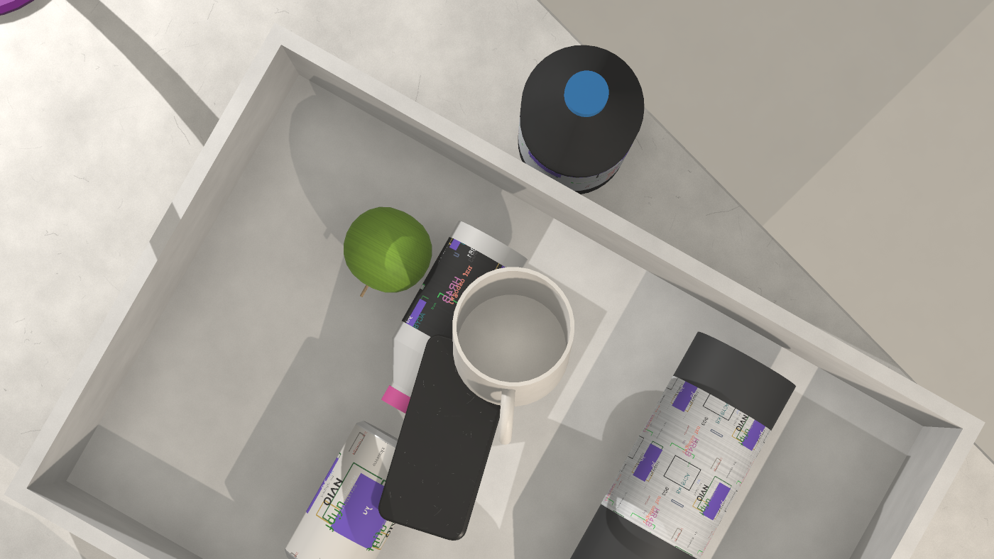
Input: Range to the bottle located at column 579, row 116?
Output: 1.68 metres
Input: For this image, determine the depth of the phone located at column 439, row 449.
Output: 1.88 metres
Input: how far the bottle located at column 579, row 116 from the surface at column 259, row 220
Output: 0.38 metres
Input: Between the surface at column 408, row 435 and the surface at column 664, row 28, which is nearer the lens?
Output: The surface at column 408, row 435
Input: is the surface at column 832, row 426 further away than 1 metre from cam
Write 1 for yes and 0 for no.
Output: 1
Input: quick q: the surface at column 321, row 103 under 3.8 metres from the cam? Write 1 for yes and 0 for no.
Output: 1
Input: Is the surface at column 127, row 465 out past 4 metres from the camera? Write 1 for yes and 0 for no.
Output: 0
